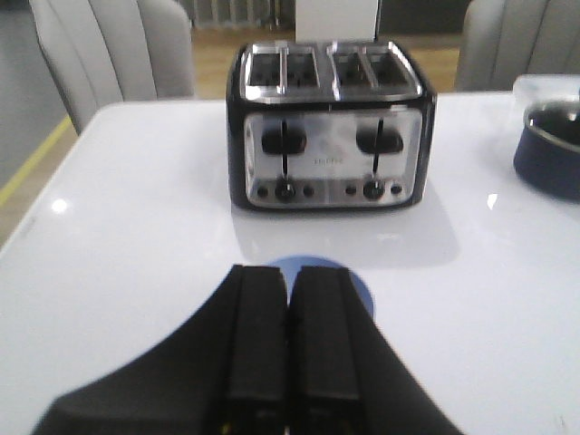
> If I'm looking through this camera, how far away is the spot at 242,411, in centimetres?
Close to 7.1 cm.
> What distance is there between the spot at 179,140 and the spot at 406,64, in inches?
I get 16.0 in.
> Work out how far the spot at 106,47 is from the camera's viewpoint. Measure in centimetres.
I'd estimate 150.6 cm.
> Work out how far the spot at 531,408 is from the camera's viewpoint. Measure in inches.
The depth is 15.6 in.
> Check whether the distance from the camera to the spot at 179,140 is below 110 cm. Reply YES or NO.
YES
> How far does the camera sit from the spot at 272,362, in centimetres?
Around 7.9 cm.
